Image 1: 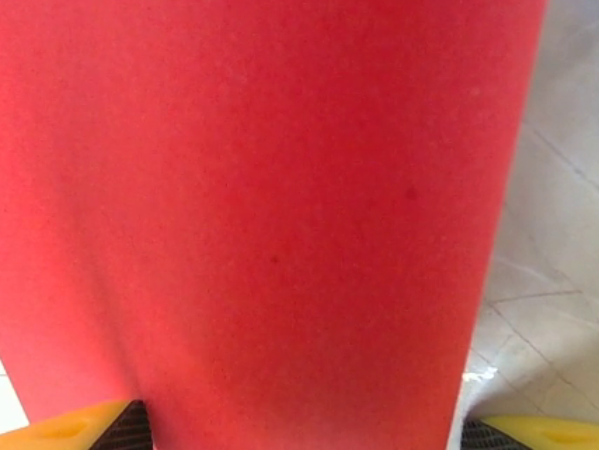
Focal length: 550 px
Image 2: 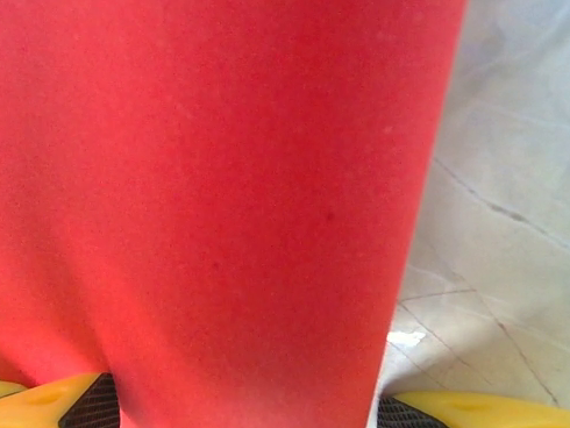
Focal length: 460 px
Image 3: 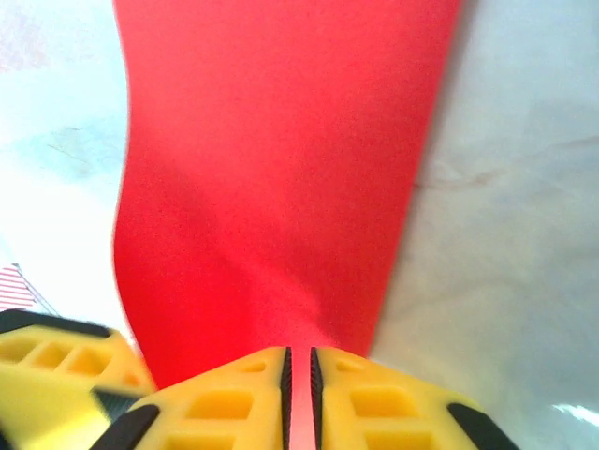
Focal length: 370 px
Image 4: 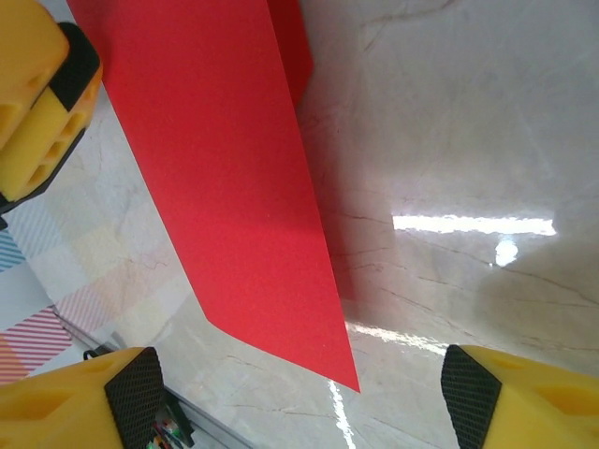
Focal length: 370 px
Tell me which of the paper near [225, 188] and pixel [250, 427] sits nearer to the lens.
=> The paper near [225, 188].
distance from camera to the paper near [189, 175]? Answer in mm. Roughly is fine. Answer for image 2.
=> Roughly 61 mm.
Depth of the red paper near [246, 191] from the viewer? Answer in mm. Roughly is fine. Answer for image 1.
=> Roughly 68 mm.
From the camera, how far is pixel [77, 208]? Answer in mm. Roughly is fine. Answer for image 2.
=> Roughly 68 mm.
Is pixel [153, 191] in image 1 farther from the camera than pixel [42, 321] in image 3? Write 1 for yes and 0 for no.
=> 0
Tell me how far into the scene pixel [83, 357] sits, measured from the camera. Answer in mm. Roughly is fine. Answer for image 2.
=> Roughly 90 mm.
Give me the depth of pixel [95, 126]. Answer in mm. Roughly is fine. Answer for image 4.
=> Roughly 191 mm.
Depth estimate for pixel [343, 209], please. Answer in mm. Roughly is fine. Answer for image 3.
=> Roughly 78 mm.
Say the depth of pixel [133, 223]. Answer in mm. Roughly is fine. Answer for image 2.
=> Roughly 67 mm.
